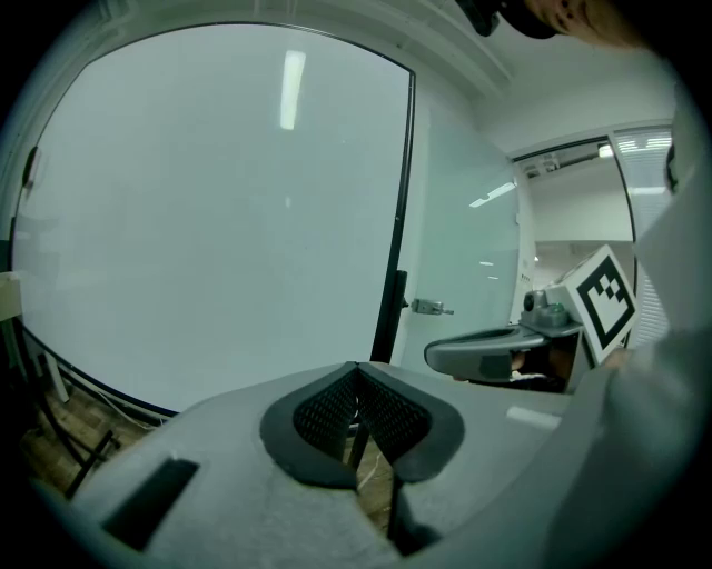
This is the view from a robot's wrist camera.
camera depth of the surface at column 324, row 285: 0.255 m
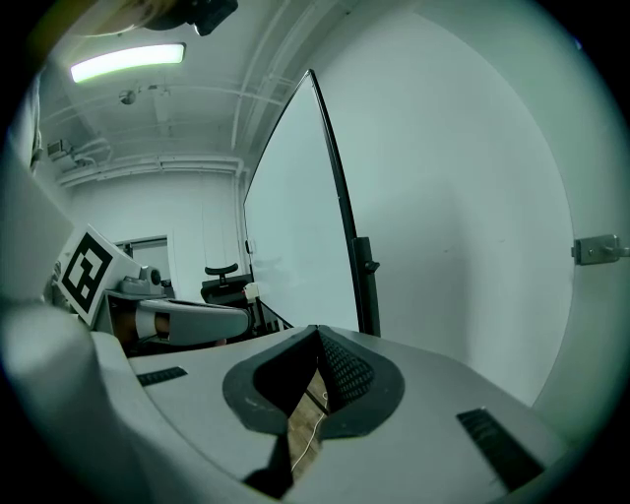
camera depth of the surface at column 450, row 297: 0.484 m
